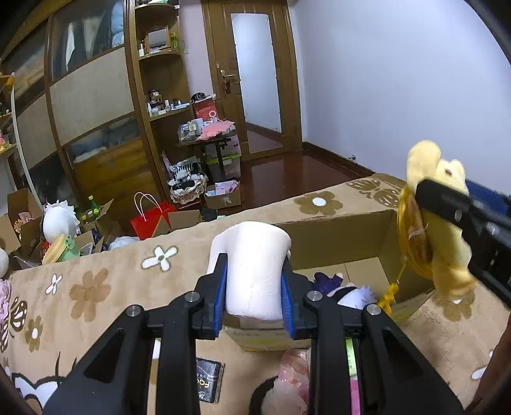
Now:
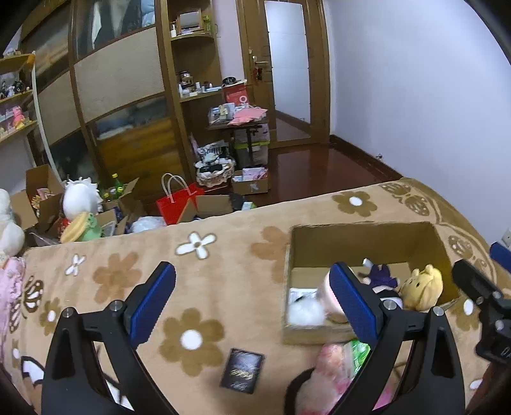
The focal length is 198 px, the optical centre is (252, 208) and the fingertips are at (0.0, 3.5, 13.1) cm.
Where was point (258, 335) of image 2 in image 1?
[216, 342]
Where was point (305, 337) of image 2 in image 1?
[260, 343]
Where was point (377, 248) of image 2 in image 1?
[336, 245]
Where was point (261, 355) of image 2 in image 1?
[218, 362]
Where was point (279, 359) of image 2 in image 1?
[239, 367]
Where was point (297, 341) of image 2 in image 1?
[254, 347]
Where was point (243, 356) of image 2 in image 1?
[199, 364]
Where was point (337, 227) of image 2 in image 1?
[283, 226]
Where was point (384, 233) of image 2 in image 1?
[341, 227]
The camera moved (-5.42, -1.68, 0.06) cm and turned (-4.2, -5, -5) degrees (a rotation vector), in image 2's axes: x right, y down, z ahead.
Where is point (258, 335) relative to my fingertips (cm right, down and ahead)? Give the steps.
Same point in image 1: (216, 342)
Lens distortion: too large to triangulate
Estimated depth ≈ 25.1 cm
Right of the camera ≈ 0.8 cm
Down from the camera ≈ 19.0 cm
Offset = (right, down, depth) - fingertips = (0.8, 19.0, 25.1) - (0.0, 3.5, 13.1) = (0.8, 15.5, 12.0) cm
Between the fingers? no
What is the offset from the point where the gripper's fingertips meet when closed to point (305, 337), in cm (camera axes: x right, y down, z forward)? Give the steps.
Same point in image 1: (260, 343)
Lens distortion: too large to triangulate
Estimated depth ≈ 19.2 cm
Right of the camera ≈ 6.3 cm
Down from the camera ≈ 15.4 cm
Offset = (right, down, depth) - fingertips = (6.3, 15.4, 19.2) - (0.0, 3.5, 13.1) = (6.3, 11.9, 6.1) cm
Between the fingers? no
